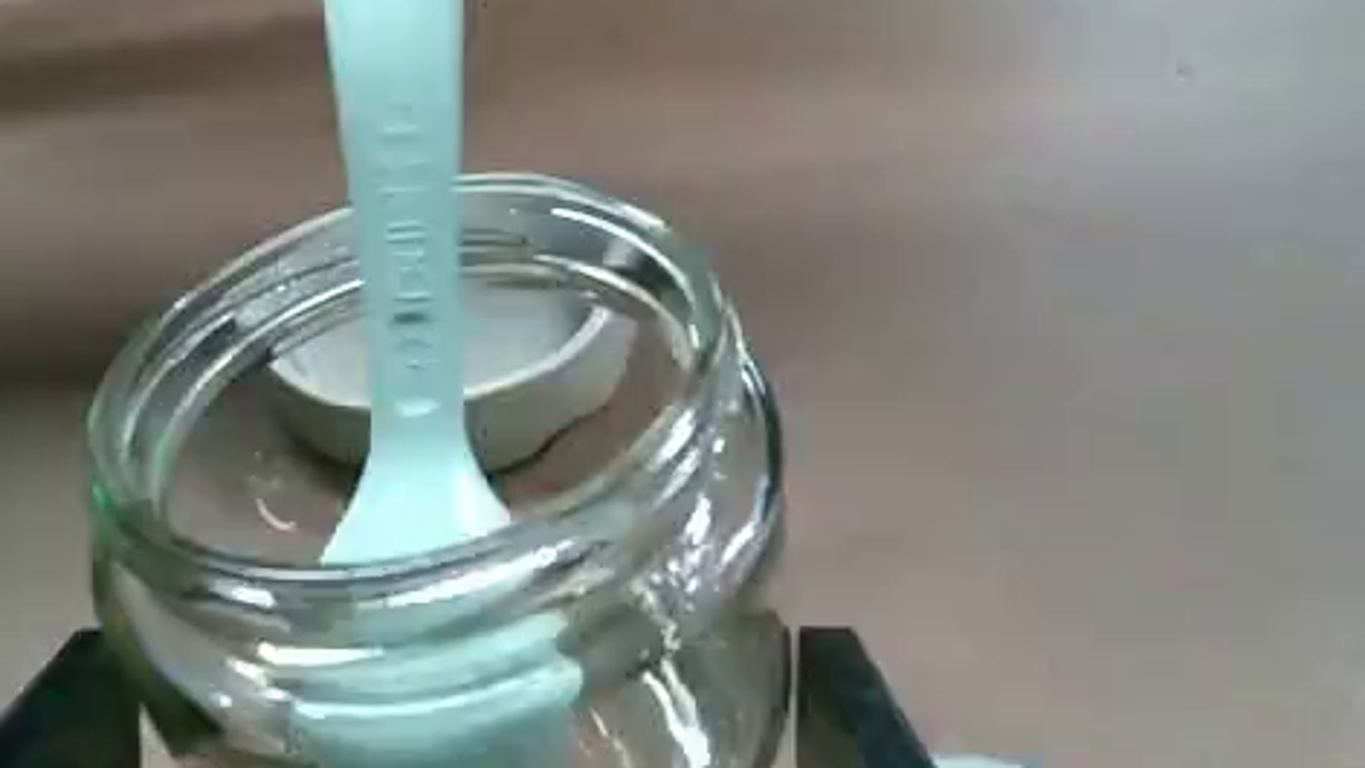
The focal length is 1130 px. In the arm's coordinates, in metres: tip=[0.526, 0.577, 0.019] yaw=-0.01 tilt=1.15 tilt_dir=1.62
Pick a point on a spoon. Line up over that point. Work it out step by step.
Spoon: at (392, 128)
Where the gripper would land: (475, 641)
Error right in the picture ≈ 0.002 m
Error up in the picture ≈ 0.016 m
Picture right, in the arm's axes = (cos(yaw), sin(yaw)) = (cos(-0.01), sin(-0.01)) = (1.000, -0.010)
Picture up, in the arm's axes = (-sin(yaw), cos(yaw)) = (0.010, 1.000)
Move = error right × picture right + error up × picture up = 0.002 × (1.000, -0.010) + 0.016 × (0.010, 1.000) = (0.002, 0.016) m
Target = tip + move = (0.526, 0.577) + (0.002, 0.016) = (0.528, 0.593) m
Distance to move = √(0.002² + 0.016²) = 0.016 m
Lined up before moving (within 0.02 m)? 0.016 < 0.02, so yes
